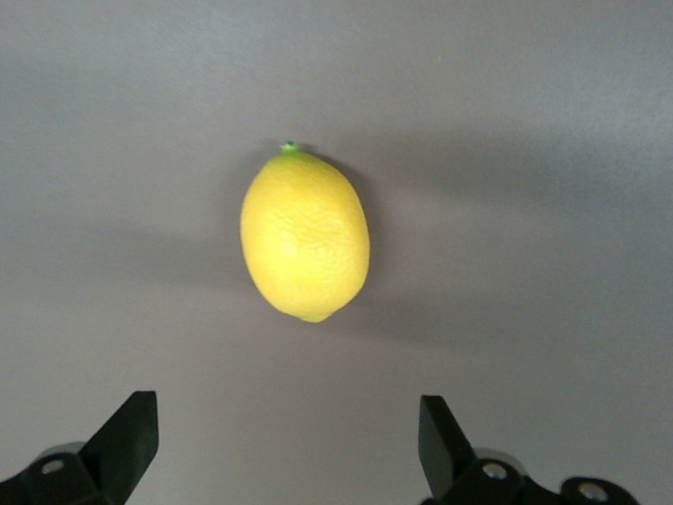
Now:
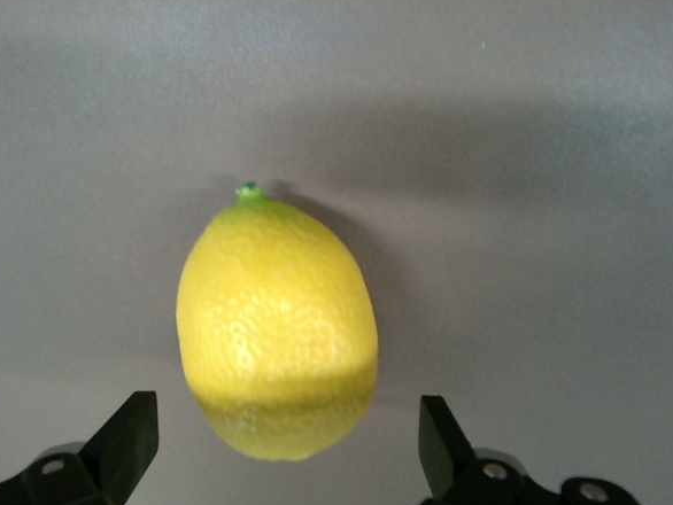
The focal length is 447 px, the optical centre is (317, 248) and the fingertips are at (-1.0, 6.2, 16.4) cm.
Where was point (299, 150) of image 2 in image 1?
[321, 124]
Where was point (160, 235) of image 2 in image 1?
[226, 180]
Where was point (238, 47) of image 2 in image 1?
[281, 54]
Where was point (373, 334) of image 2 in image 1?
[366, 236]
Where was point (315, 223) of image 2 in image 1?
[332, 167]
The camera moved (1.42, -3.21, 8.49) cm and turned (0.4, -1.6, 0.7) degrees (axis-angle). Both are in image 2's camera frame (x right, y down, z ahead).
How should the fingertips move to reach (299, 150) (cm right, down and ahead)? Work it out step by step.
Match in image 1: (321, 124)
Lens distortion: small
Without the rotation = (321, 124) rotated by (-0.4, 1.6, -0.7) degrees = (332, 127)
Disparity in x = 332 - 299 = 33 px
Pixels from centre = 332 - 317 = 15 px
Depth = (focal length * move right - pixels from centre * move ahead) / disparity = (447 * 1.42 - 15 * 8.49) / 33 = (634.74 - 127.35) / 33 = 507.39 / 33 = 15.4 cm
Right of the camera = (x - centre x) * depth / focal length = (299 - 317) * 15.4 / 447 = -0.6 cm
Down from the camera = (y - centre y) * depth / focal length = (150 - 248) * 15.4 / 447 = -3.4 cm
From the fingertips = (right, down, depth) - fingertips = (-0.6, -3.4, 15.4) - (-1.0, 6.2, 16.4) = (0.4, -9.6, -1.0) cm
Would closing now pinch that exact spot? no
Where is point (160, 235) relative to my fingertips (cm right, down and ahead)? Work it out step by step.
Match in image 1: (226, 180)
Lens distortion: small
Without the rotation = (226, 180) rotated by (-0.4, 1.6, -0.7) degrees = (238, 185)
Disparity in x = 238 - 160 = 78 px
Pixels from centre = 238 - 317 = -79 px
Depth = (focal length * move right - pixels from centre * move ahead) / disparity = (447 * 1.42 - (-79) * 8.49) / 78 = (634.74 - (-670.71)) / 78 = 1305.45 / 78 = 16.7 cm
Right of the camera = (x - centre x) * depth / focal length = (160 - 317) * 16.7 / 447 = -5.9 cm
Down from the camera = (y - centre y) * depth / focal length = (235 - 248) * 16.7 / 447 = -0.5 cm
From the fingertips = (right, down, depth) - fingertips = (-5.9, -0.5, 16.7) - (-1.0, 6.2, 16.4) = (-4.9, -6.7, 0.3) cm
Would closing now pinch that exact spot? no
